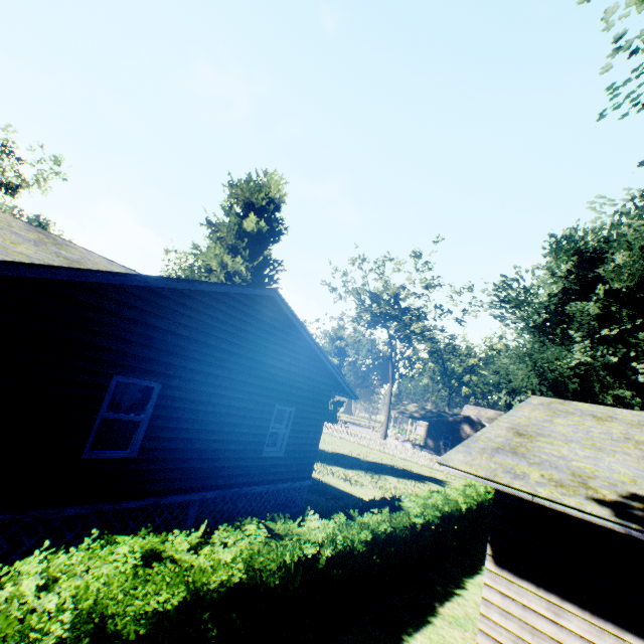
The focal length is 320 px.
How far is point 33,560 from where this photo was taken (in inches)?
139

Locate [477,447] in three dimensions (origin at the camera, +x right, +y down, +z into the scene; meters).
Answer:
(3.04, 2.45, 6.29)

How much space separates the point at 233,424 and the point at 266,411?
124 centimetres

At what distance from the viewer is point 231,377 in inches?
347

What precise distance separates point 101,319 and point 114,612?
4.65 m

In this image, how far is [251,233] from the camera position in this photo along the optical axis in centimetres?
2462

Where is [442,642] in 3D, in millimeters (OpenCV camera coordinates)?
(2473, 6590, 6621)

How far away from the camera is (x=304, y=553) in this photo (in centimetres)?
545

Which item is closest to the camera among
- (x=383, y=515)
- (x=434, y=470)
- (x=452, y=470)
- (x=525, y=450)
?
(x=452, y=470)

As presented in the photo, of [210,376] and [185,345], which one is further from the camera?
[210,376]

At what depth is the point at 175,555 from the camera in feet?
15.0

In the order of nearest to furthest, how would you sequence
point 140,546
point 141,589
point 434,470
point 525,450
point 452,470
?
1. point 141,589
2. point 140,546
3. point 452,470
4. point 525,450
5. point 434,470

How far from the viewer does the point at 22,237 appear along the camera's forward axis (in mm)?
7457

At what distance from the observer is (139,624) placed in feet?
10.9

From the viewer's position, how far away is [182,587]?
12.8 feet

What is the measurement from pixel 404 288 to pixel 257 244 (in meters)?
17.1

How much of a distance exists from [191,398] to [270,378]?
2.68m

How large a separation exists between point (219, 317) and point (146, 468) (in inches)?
149

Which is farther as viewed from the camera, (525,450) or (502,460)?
(525,450)

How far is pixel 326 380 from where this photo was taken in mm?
12609

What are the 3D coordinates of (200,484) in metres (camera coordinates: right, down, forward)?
(-3.11, 4.16, 8.25)

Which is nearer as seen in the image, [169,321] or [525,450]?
[525,450]

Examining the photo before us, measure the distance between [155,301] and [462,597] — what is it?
10.9 metres
